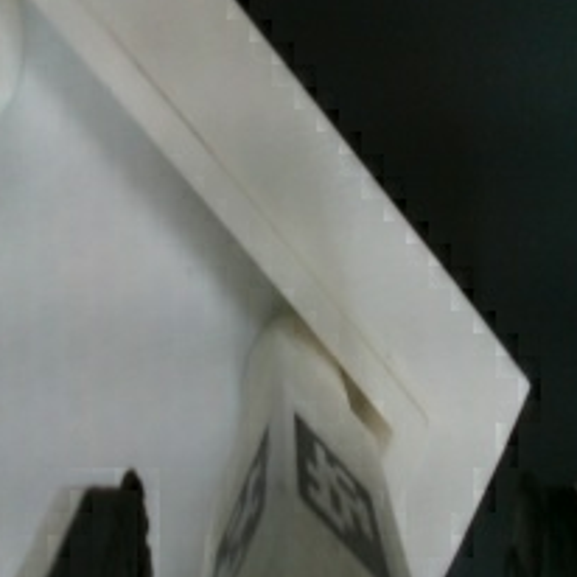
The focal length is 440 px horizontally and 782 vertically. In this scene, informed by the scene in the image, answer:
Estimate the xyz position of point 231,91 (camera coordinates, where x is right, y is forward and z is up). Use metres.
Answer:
(-0.014, 0.107, 0.027)

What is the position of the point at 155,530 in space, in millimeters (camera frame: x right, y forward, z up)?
(-45, 150, -46)

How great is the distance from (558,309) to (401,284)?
0.068 meters

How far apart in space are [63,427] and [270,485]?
0.097m

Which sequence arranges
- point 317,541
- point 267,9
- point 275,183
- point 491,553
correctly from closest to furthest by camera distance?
point 317,541
point 275,183
point 267,9
point 491,553

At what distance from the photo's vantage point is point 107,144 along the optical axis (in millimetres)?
135

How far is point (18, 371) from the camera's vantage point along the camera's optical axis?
14.3 cm

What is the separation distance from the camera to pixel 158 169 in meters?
0.136

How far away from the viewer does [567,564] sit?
70 millimetres

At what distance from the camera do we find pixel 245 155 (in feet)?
0.359

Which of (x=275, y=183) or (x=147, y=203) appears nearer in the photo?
(x=275, y=183)

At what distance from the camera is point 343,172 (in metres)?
0.110

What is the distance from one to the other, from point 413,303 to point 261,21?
0.065m

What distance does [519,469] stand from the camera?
152 millimetres

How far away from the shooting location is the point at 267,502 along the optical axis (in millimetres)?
75

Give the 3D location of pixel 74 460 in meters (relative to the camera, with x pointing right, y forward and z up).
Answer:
(-0.070, 0.147, -0.032)

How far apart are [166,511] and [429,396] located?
88 millimetres

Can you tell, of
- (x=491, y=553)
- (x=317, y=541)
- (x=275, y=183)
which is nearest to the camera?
(x=317, y=541)

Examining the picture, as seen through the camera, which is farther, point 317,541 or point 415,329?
point 415,329

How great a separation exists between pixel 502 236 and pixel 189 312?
0.102 metres

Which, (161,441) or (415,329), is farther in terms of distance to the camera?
(161,441)

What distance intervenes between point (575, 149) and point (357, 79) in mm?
71

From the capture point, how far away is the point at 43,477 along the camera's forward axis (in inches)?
5.80
